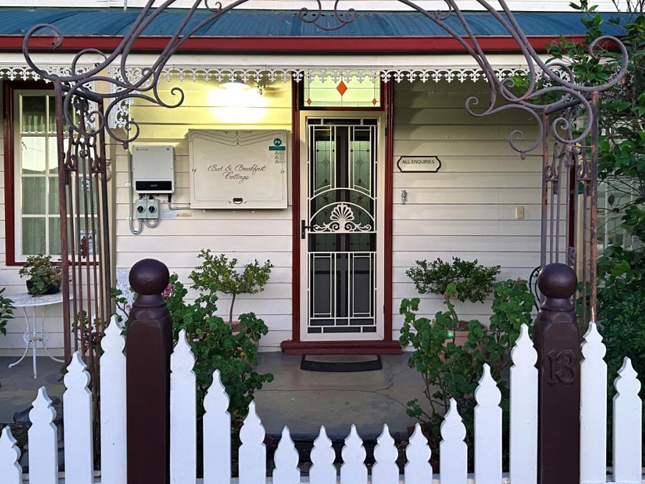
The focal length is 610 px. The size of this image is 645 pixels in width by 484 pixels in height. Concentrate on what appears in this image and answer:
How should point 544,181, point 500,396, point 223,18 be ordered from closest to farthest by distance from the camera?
1. point 500,396
2. point 544,181
3. point 223,18

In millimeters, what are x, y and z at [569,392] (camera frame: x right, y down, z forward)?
(776, 473, 1898)

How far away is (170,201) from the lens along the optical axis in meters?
5.88

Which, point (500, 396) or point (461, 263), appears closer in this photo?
point (500, 396)

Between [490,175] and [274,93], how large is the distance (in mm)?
2214

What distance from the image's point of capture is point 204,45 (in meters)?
4.17

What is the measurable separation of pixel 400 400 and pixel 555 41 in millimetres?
2757

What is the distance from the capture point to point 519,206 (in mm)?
5909

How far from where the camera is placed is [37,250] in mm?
5882

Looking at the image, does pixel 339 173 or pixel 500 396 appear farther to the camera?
pixel 339 173

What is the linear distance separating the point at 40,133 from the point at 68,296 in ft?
12.5

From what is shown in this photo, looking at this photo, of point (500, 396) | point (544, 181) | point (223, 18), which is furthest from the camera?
point (223, 18)

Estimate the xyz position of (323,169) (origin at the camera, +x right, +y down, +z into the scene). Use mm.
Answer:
(11, -700, 5937)

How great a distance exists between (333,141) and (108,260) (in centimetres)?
325

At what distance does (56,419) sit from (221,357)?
4.33 feet

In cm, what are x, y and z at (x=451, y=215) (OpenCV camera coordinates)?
(125, -26, 592)

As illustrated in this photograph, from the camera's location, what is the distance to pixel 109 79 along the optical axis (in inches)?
107

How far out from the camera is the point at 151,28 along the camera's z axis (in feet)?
15.2

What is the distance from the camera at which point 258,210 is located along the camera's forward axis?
591 cm

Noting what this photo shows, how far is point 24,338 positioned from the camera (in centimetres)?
563

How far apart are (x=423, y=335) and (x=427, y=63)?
2.12 m

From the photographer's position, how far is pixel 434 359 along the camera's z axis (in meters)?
3.05

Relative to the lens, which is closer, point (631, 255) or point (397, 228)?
point (631, 255)
